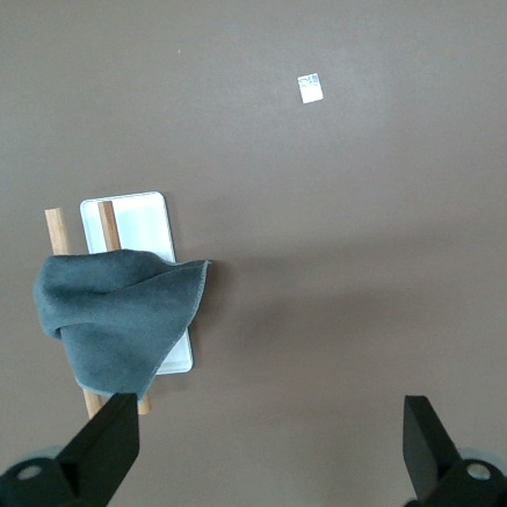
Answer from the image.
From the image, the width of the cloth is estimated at fourteen centimetres.
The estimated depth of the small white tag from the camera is fifty-three centimetres.
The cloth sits forty-five centimetres from the camera.
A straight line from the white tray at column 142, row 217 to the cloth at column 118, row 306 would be fourteen centimetres long.
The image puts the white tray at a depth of fifty-six centimetres.
